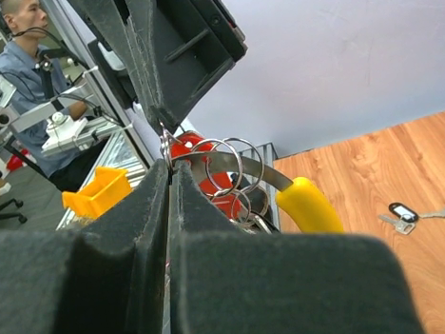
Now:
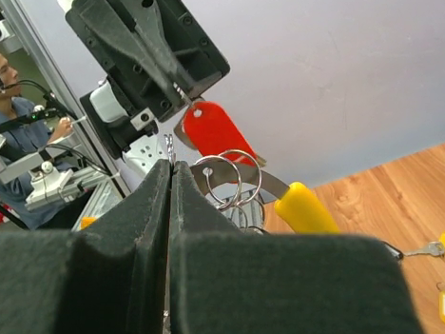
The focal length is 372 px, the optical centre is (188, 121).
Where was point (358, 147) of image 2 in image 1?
[380, 105]
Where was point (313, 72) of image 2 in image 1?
[337, 24]
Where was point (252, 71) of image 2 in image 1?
[272, 21]
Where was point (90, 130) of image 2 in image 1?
[102, 80]
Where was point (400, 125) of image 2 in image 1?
[427, 82]
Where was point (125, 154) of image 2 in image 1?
[135, 105]
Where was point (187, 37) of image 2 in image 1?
moved
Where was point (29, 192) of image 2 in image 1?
[46, 138]
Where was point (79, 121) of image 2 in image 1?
[91, 71]
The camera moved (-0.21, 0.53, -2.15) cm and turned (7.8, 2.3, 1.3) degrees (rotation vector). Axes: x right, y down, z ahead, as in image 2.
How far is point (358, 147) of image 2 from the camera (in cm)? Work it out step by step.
In image 1: (380, 105)
Lens distortion: small
Corrected for the turn = (380, 105) rotated by (-7.8, -2.3, -1.3) degrees = (362, 151)
Disparity in x = 362 - 358 = 4 px, too small to triangulate
Depth ≈ 82.1 cm
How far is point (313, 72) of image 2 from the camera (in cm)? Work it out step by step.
In image 1: (337, 24)
Lens distortion: small
Corrected for the turn = (337, 24) rotated by (-7.8, -2.3, -1.3) degrees = (315, 75)
Disparity in y = 75 - 72 = 3 px, too small to triangulate
Depth ≈ 76.9 cm
